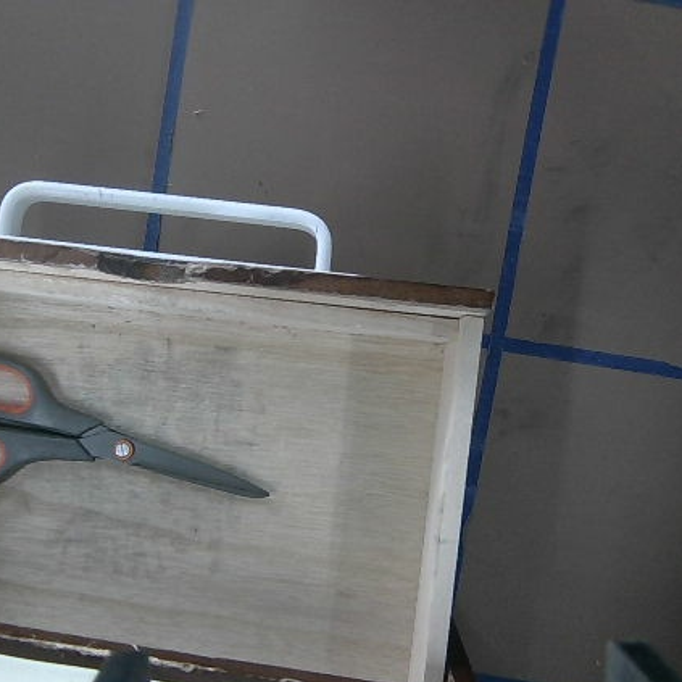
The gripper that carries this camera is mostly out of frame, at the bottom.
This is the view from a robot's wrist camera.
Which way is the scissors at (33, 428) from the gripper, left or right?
Left.
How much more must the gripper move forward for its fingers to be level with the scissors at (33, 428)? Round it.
0.24 m.
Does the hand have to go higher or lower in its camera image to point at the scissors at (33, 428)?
Up.
